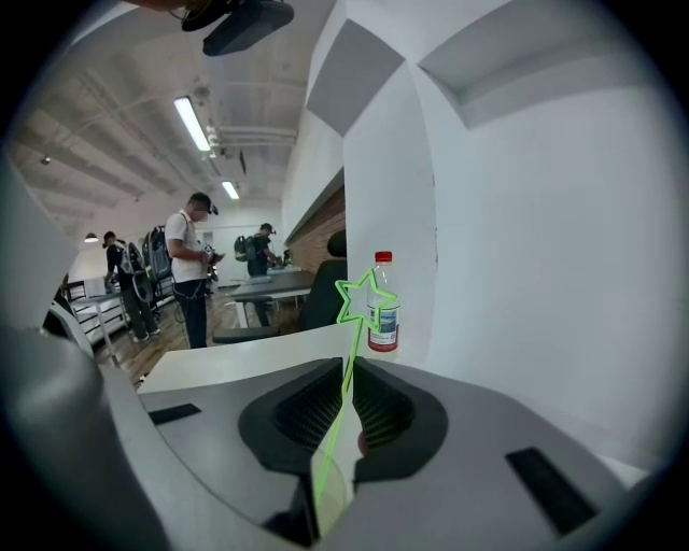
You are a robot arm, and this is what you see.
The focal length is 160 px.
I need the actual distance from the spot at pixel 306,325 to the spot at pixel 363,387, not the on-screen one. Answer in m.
around 0.861 m
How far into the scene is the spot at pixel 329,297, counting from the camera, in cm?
around 78.8 cm
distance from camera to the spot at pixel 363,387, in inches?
around 3.4 in
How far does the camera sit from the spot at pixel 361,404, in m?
around 0.084 m
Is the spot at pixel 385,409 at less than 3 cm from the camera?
no
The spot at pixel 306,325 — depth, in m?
around 0.884 m
